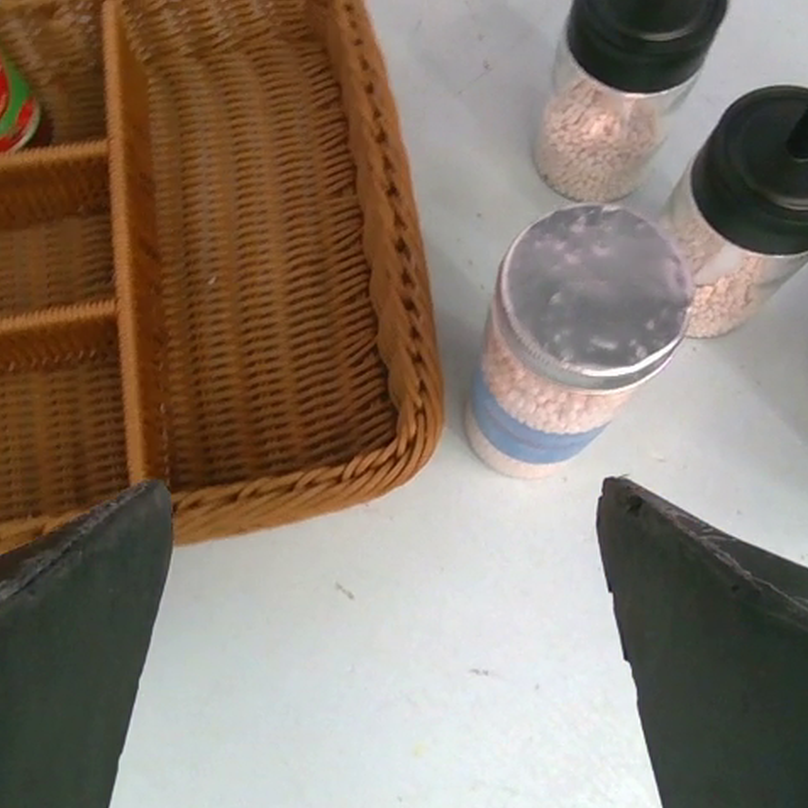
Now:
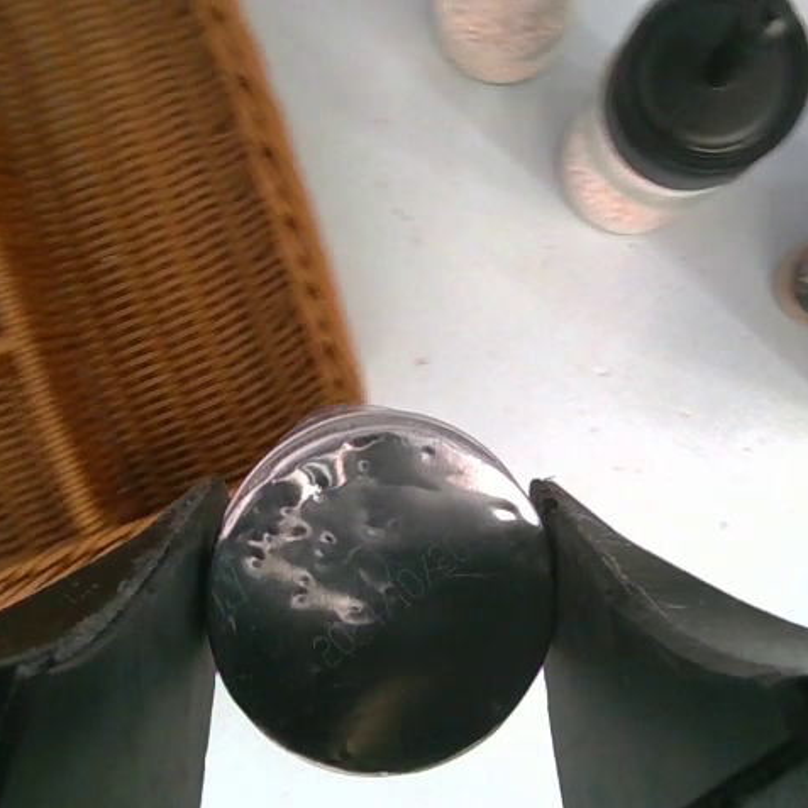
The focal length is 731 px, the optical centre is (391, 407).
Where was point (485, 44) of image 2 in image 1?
[583, 155]
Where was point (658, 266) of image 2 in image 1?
[717, 370]
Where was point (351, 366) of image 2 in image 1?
[438, 378]
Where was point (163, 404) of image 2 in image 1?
[227, 416]
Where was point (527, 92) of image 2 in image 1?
[611, 208]
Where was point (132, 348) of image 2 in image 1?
[213, 360]
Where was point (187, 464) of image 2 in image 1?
[237, 478]
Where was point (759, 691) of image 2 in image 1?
on the gripper
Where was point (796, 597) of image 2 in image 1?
out of view
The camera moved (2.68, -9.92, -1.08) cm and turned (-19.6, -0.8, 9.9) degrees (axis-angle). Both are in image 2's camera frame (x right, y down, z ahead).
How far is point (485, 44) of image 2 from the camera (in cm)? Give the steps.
Same point in image 1: (583, 155)
Lens distortion: small
With the camera's turn undone = (583, 155) rotated by (19.6, 0.8, -9.9) degrees = (556, -218)
Shift in y = -218 − 44 = -262 px
Pixels from centre = -218 − 407 = -625 px
Depth = (focal length × move down − pixels from centre × move ahead) / shift = (731 × (-9.92) − (-625) × (-1.08)) / (-262) = (-7251.52 − 675) / (-262) = -7926.52 / (-262) = 30.3 cm
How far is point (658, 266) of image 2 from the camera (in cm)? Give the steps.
Same point in image 1: (717, 370)
Lens distortion: small
With the camera's turn undone = (717, 370) rotated by (19.6, 0.8, -9.9) degrees = (726, 39)
Shift in y = 39 − 266 = -227 px
Pixels from centre = 39 − 407 = -368 px
Depth = (focal length × move down − pixels from centre × move ahead) / shift = (731 × (-9.92) − (-368) × (-1.08)) / (-227) = (-7251.52 − 397.44) / (-227) = -7648.96 / (-227) = 33.7 cm
